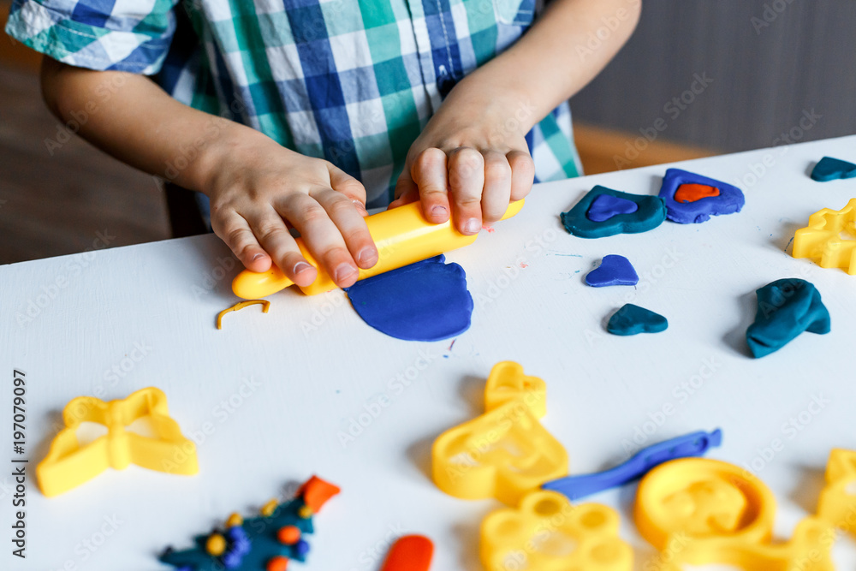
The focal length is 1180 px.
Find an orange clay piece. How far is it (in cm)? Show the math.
Position in the image: (241, 306)
Edges: (216, 318), (269, 301)
Span in pixels = √((269 - 216)² + (318 - 301)²) = 56 px
Physical span ≈ 2.7 cm
Depth = focal length × physical span / span in pixels = 1180 × 2.7 / 56 = 56.9 cm
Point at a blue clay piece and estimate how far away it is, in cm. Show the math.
Position in the image: (415, 300)
Edges: (351, 301), (472, 300)
Span in pixels = √((472 - 351)² + (301 - 300)²) = 121 px
Physical span ≈ 5.8 cm
Depth = focal length × physical span / span in pixels = 1180 × 5.8 / 121 = 56.6 cm
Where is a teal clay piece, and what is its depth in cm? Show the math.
Position in the image: (618, 221)
Edges: (561, 220), (665, 211)
Span in pixels = √((665 - 561)² + (220 - 211)²) = 104 px
Physical span ≈ 5.4 cm
Depth = focal length × physical span / span in pixels = 1180 × 5.4 / 104 = 61.3 cm
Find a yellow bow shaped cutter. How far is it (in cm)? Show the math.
Position in the image: (115, 442)
Edges: (36, 467), (178, 428)
Span in pixels = √((178 - 36)² + (467 - 428)²) = 147 px
Physical span ≈ 6.1 cm
Depth = focal length × physical span / span in pixels = 1180 × 6.1 / 147 = 49.0 cm
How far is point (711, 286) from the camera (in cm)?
57.2
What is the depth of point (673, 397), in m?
0.511
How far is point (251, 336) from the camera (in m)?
0.558
